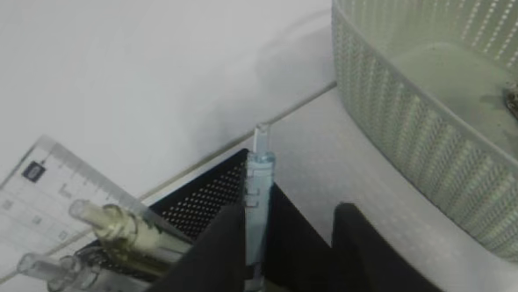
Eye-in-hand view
1. fingertips to the ruler located at 48,189, full move in tool frame pls
Measure in cm. Format: JSON Count right and up and forward as positive.
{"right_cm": -6.8, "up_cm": 1.1, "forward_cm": 0.6}
